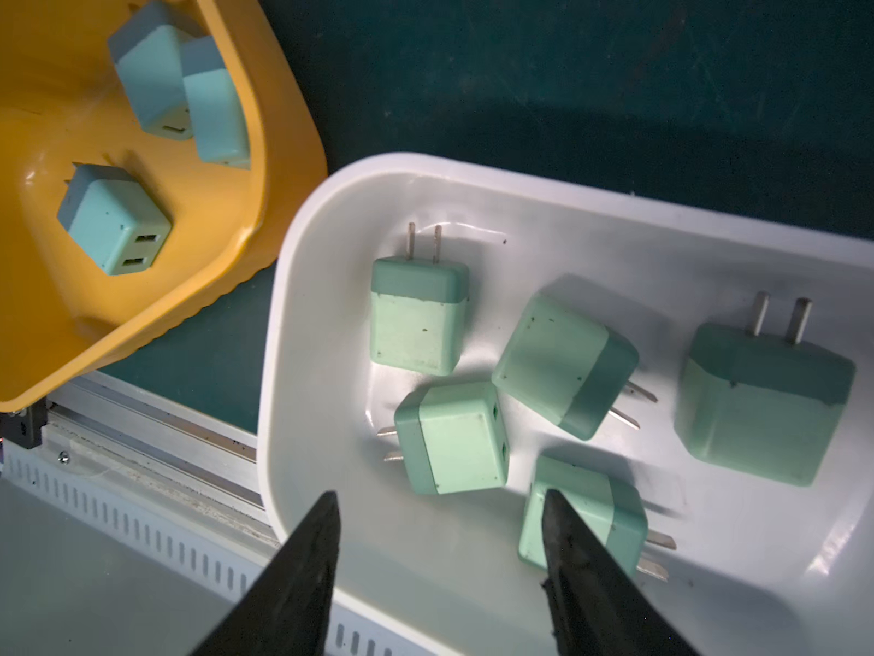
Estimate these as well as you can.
<question>Which direction word would mislead someone about where the green plug at (766, 388) is relative to the light-blue plug at (216, 110), left or right?</question>
<answer>Left.</answer>
<question>In 'from the camera, the green plug at (766, 388) is on the ___ of the light-blue plug at (216, 110)', which option is correct, left or right?</question>
<answer>Right.</answer>
<question>Which is safer from a crop that removes the bottom part of the photo, the light-blue plug at (216, 110) or the green plug at (766, 388)?</question>
<answer>The light-blue plug.</answer>
